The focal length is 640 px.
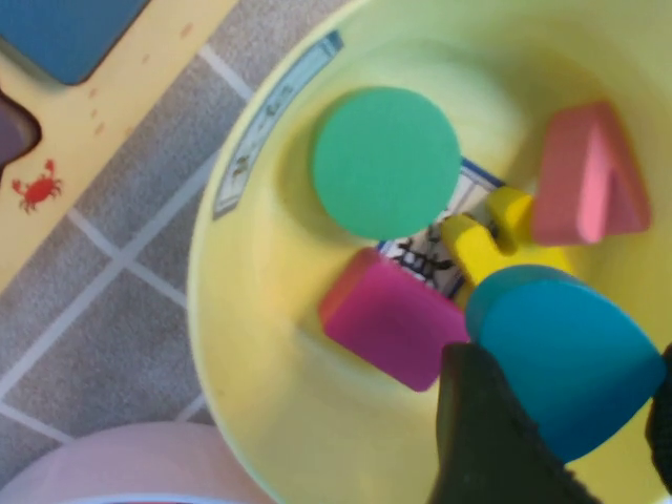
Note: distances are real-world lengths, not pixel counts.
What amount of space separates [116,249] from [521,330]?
94 mm

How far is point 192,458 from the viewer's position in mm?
141

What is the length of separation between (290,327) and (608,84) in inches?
3.62

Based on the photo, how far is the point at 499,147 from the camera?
0.16 metres

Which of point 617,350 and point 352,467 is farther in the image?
point 352,467

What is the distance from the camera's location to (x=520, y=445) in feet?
0.25

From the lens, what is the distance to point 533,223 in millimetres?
148

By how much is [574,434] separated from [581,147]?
0.06 metres

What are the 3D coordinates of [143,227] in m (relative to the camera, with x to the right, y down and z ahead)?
(-0.046, -0.007, 0.151)

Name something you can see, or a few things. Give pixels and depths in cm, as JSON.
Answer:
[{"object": "pink triangle", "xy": [588, 179], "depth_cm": 14.0}, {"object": "green disc", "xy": [386, 161], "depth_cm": 13.9}, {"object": "magenta block", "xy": [393, 320], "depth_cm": 15.1}]

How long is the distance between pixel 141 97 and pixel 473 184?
3.16 inches

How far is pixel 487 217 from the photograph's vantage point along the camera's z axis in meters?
0.16

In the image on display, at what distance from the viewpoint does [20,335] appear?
0.501ft

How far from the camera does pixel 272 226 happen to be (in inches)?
6.10

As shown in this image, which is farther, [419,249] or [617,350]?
[419,249]

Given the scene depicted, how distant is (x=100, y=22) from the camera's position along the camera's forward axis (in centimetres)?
13.2

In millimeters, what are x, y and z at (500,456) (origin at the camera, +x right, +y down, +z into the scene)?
(19, 23, 75)
